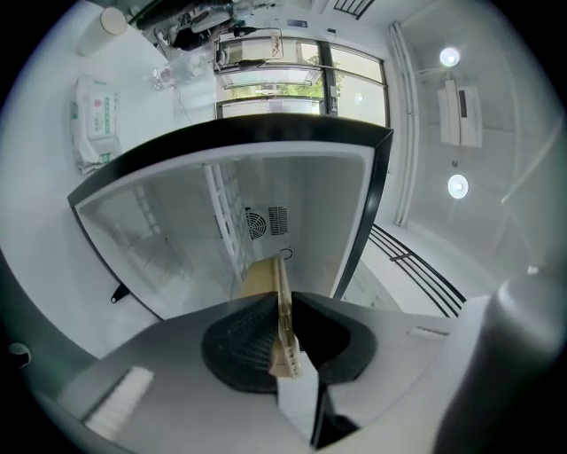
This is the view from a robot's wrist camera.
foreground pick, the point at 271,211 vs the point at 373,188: The point at 373,188
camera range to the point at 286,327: 103 mm
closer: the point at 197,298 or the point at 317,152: The point at 317,152
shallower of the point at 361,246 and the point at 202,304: The point at 361,246
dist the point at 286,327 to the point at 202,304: 355 mm
